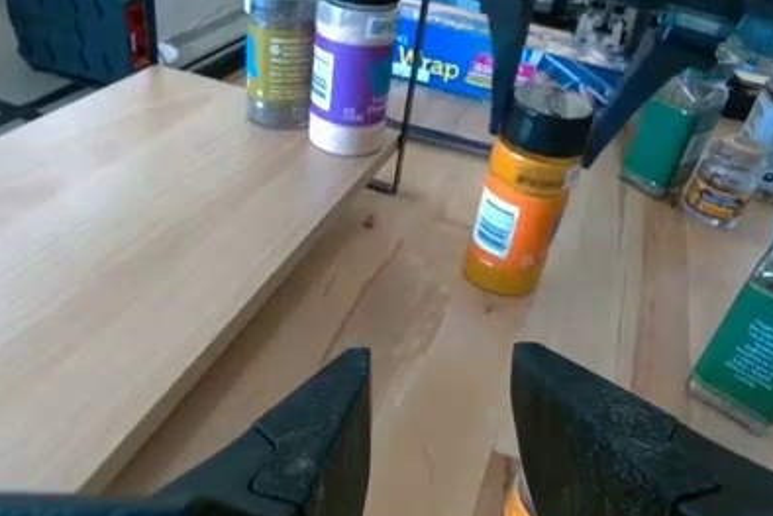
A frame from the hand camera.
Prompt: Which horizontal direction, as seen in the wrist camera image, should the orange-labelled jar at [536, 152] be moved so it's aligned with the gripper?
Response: left

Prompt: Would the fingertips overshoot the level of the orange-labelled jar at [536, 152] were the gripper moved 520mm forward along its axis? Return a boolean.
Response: true

